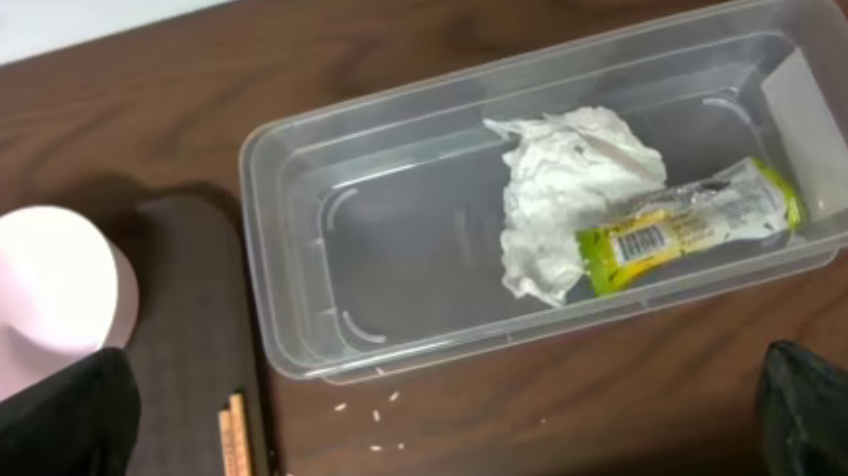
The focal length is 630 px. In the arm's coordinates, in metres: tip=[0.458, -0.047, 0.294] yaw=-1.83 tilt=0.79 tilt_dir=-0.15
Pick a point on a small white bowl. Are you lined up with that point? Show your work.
Small white bowl: pixel (37, 293)
Going straight down, the gripper lands at: (493, 401)
Error right in the image ~ -0.298 m
Error up in the image ~ 0.066 m
Image right, in the arm's axes = (cos(yaw), sin(yaw)) = (cos(-1.83), sin(-1.83)) = (-0.256, -0.967)
Image up, in the arm's axes = (-sin(yaw), cos(yaw)) = (0.967, -0.256)
Move = error right * image right + error up * image up = -0.298 * (-0.256, -0.967) + 0.066 * (0.967, -0.256) = (0.140, 0.271) m
Goal = tip + move = (0.458, -0.047) + (0.140, 0.271) = (0.598, 0.224) m
Distance to move = sqrt(0.140**2 + 0.271**2) = 0.305 m
Lined up (within 0.02 m)? 0.305 >= 0.02, so no
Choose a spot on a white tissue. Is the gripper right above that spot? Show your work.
White tissue: pixel (583, 167)
Going straight down, the gripper lands at: (493, 401)
Error right in the image ~ 0.059 m
Error up in the image ~ 0.134 m
Image right, in the arm's axes = (cos(yaw), sin(yaw)) = (cos(-1.83), sin(-1.83)) = (-0.256, -0.967)
Image up, in the arm's axes = (-sin(yaw), cos(yaw)) = (0.967, -0.256)
Move = error right * image right + error up * image up = 0.059 * (-0.256, -0.967) + 0.134 * (0.967, -0.256) = (0.114, -0.091) m
Goal = tip + move = (0.458, -0.047) + (0.114, -0.091) = (0.572, -0.138) m
Distance to move = sqrt(0.114**2 + (-0.091)**2) = 0.146 m
Lined up (within 0.02 m)? 0.146 >= 0.02, so no
